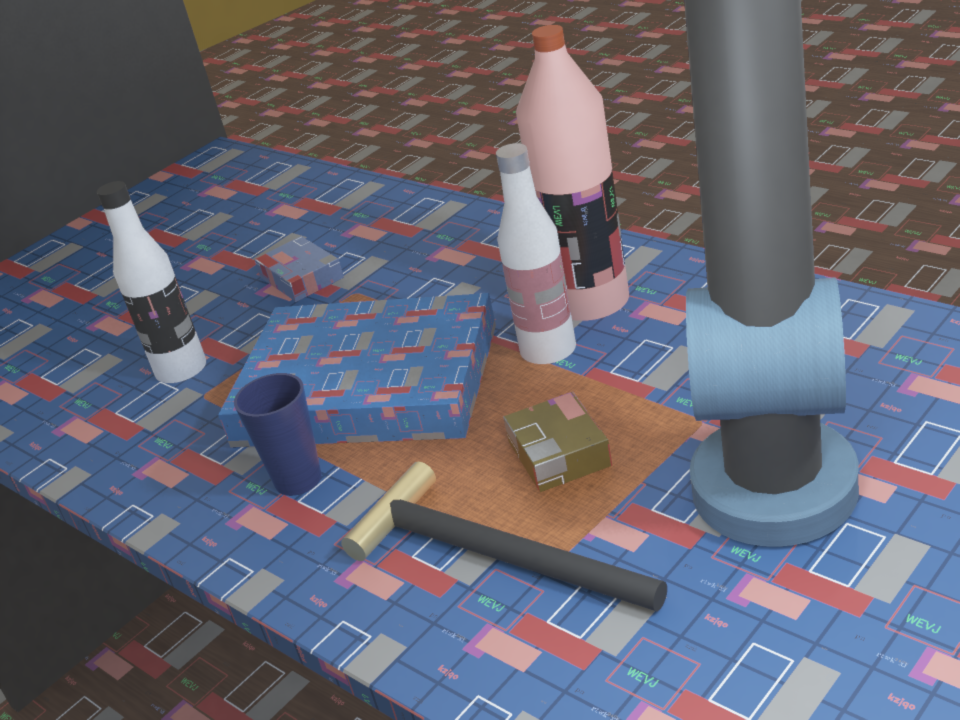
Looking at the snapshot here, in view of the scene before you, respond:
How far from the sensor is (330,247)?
1.609m

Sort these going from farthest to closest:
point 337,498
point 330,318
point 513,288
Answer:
point 330,318 → point 513,288 → point 337,498

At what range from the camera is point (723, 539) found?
3.461ft

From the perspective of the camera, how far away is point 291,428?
1160 mm

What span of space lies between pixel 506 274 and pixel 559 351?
0.102m

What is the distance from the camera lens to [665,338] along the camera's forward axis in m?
1.309

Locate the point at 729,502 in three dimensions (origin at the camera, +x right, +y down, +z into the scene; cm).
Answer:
(20.6, 11.8, 103.9)

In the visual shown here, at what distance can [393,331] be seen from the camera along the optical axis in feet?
4.374

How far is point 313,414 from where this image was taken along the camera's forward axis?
124.5cm

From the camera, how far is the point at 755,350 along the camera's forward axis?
955mm

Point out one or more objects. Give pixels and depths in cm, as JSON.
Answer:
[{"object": "box", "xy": [376, 366], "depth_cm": 128.4}]

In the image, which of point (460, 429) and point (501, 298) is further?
point (501, 298)

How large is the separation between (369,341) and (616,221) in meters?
0.289

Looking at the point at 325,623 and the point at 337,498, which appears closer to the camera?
the point at 325,623

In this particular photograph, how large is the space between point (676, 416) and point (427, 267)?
1.444 ft

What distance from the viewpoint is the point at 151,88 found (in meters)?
1.864

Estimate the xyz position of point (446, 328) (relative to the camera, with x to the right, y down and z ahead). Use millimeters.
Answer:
(-35, -33, 1319)

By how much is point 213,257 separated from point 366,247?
0.212 m
